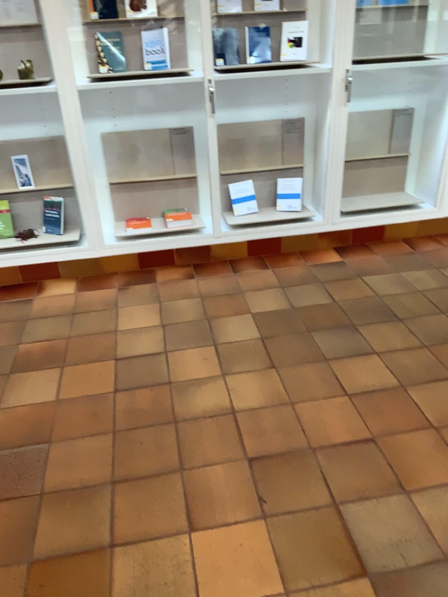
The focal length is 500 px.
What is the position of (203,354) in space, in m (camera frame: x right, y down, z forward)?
(-0.10, 0.30, 2.41)

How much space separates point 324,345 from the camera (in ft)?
7.97

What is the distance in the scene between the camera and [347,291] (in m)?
2.87

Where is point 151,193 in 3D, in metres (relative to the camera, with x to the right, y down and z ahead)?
(-0.50, -0.69, 3.50)

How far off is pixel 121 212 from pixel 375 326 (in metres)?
1.90

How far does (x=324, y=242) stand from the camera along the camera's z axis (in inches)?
136

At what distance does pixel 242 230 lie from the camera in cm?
344

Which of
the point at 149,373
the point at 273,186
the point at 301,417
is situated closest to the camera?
the point at 301,417

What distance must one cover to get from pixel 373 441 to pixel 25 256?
2.41m

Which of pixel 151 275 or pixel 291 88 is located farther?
pixel 291 88

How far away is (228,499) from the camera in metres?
1.68

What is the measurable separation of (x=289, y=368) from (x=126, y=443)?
2.64 feet

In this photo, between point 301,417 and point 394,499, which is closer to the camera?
point 394,499

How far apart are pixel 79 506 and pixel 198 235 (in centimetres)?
206

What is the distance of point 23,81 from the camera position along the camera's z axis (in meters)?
2.98

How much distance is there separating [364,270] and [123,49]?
6.50 ft

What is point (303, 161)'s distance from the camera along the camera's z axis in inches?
139

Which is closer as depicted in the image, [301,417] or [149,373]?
[301,417]

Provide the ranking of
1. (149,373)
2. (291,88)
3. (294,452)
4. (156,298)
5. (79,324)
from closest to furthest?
(294,452) → (149,373) → (79,324) → (156,298) → (291,88)

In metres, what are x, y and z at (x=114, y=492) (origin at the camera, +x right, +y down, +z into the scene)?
(-0.38, 0.70, 1.72)

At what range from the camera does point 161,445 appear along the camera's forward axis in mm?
1905

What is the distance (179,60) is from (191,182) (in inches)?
31.2

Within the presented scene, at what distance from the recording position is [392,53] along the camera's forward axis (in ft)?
10.9
